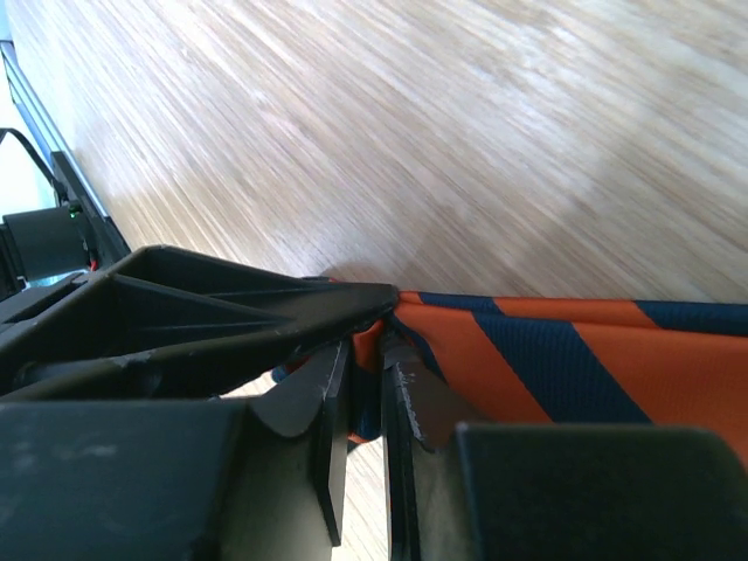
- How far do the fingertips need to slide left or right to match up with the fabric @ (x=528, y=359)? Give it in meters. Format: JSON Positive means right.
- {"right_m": 0.040}
